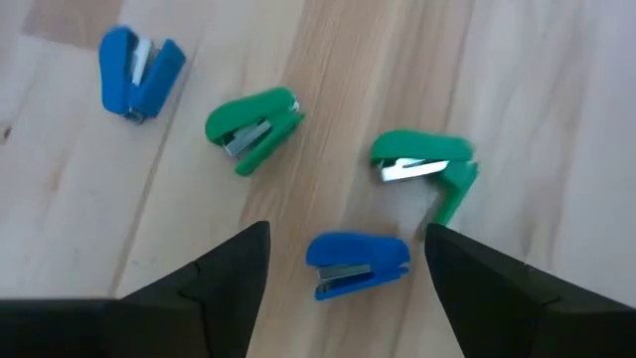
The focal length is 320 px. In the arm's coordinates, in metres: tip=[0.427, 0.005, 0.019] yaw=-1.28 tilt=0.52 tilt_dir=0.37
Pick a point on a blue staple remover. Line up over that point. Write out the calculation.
Blue staple remover: at (141, 69)
Spot straight below the gripper: (348, 234)
Offset right in the image ≈ -0.088 m
Offset up in the image ≈ 0.070 m
Image right, in the arm's axes = (cos(yaw), sin(yaw)) = (cos(-1.28), sin(-1.28)) = (0.287, -0.958)
Image up, in the arm's axes = (-sin(yaw), cos(yaw)) = (0.958, 0.287)
Move = offset right × image right + offset up × image up = -0.088 × (0.287, -0.958) + 0.070 × (0.958, 0.287) = (0.042, 0.104) m
New position = tip + move = (0.427, 0.005) + (0.042, 0.104) = (0.469, 0.109) m
Length of the move = √(0.042² + 0.104²) = 0.112 m
Lined up already (within 0.02 m)? 0.112 ≥ 0.02, so no
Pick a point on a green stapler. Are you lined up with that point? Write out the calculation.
Green stapler: at (256, 126)
Spot straight below the gripper: (348, 234)
Offset right in the image ≈ -0.036 m
Offset up in the image ≈ 0.043 m
Image right, in the arm's axes = (cos(yaw), sin(yaw)) = (cos(-1.28), sin(-1.28)) = (0.287, -0.958)
Image up, in the arm's axes = (-sin(yaw), cos(yaw)) = (0.958, 0.287)
Move = offset right × image right + offset up × image up = -0.036 × (0.287, -0.958) + 0.043 × (0.958, 0.287) = (0.031, 0.047) m
New position = tip + move = (0.427, 0.005) + (0.031, 0.047) = (0.458, 0.052) m
Length of the move = √(0.031² + 0.047²) = 0.056 m
Lined up (within 0.02 m)? 0.056 ≥ 0.02, so no
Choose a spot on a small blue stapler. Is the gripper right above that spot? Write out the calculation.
Small blue stapler: at (359, 264)
Spot straight below the gripper: (348, 234)
Offset right in the image ≈ 0.004 m
Offset up in the image ≈ -0.011 m
Image right, in the arm's axes = (cos(yaw), sin(yaw)) = (cos(-1.28), sin(-1.28)) = (0.287, -0.958)
Image up, in the arm's axes = (-sin(yaw), cos(yaw)) = (0.958, 0.287)
Move = offset right × image right + offset up × image up = 0.004 × (0.287, -0.958) + (-0.011) × (0.958, 0.287) = (-0.009, -0.007) m
New position = tip + move = (0.427, 0.005) + (-0.009, -0.007) = (0.418, -0.002) m
Length of the move = √((-0.009)² + (-0.007)²) = 0.011 m
Lined up (within 0.02 m)? 0.011 < 0.02, so yes
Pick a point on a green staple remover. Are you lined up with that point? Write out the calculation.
Green staple remover: at (427, 171)
Spot straight below the gripper: (348, 234)
Offset right in the image ≈ 0.031 m
Offset up in the image ≈ 0.024 m
Image right, in the arm's axes = (cos(yaw), sin(yaw)) = (cos(-1.28), sin(-1.28)) = (0.287, -0.958)
Image up, in the arm's axes = (-sin(yaw), cos(yaw)) = (0.958, 0.287)
Move = offset right × image right + offset up × image up = 0.031 × (0.287, -0.958) + 0.024 × (0.958, 0.287) = (0.032, -0.023) m
New position = tip + move = (0.427, 0.005) + (0.032, -0.023) = (0.459, -0.018) m
Length of the move = √(0.032² + (-0.023)²) = 0.039 m
Lined up (within 0.02 m)? 0.039 ≥ 0.02, so no
